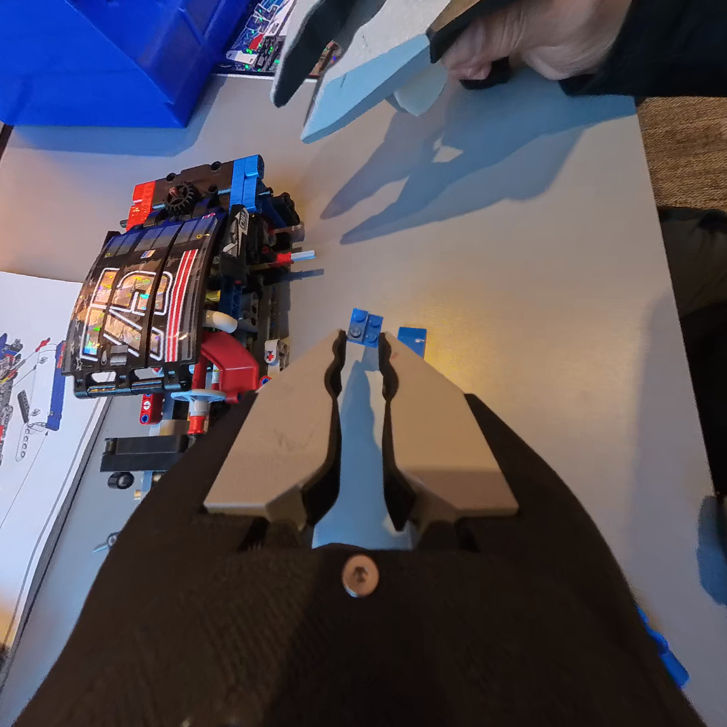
- Tell me if the point at column 723, row 231 is farther away than the small blue plate assembly near column 365, row 326.
- Yes
- Checking: how far is the point at column 489, row 206 from my camera right now? In mm, please.
- 188 millimetres
- how far away is the point at column 413, row 317 from the small blue plate assembly near column 365, row 326
In mm, please.
- 45 millimetres
- How far is the point at column 70, row 530 away from the point at column 723, row 231? In mm, please.
- 516 millimetres
- checking depth order, the point at column 245, row 424 or the point at column 467, row 26 nearer the camera?
- The point at column 245, row 424
- Camera distance of the point at column 329, row 148? In mm, please.
- 229 millimetres
- Where along the depth axis is the point at column 413, row 317, counting from the camera? In mm, please.
- 183 millimetres
- Tell me the distance between the camera and the point at column 70, row 530. In mm, please.
- 201 millimetres
